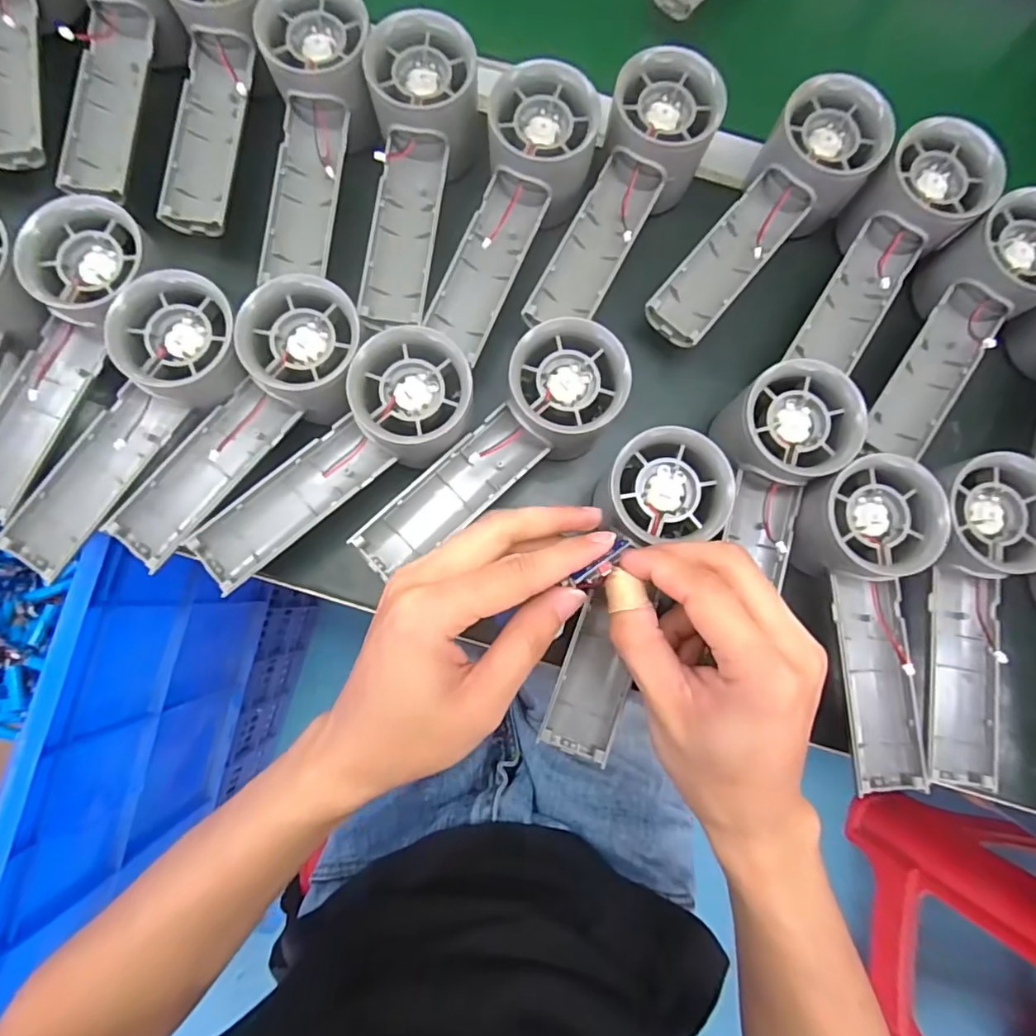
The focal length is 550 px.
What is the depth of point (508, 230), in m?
0.277
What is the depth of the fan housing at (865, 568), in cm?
26.2
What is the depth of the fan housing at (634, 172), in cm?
30.5
